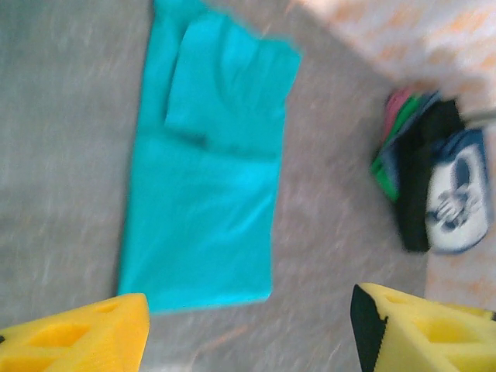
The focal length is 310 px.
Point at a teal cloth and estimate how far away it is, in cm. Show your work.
Location: (218, 83)
Endpoints: (191, 308), (228, 16)
Span in the image = sqrt((228 - 191)^2 + (308 - 16)^2) = 294 px
Actual span ≈ 36.2 cm
Depth = focal length * actual span / span in the image = 310 * 36.2 / 294 = 38.2 cm
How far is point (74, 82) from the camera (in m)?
0.298
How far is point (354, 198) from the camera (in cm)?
56.3
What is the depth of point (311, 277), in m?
0.492
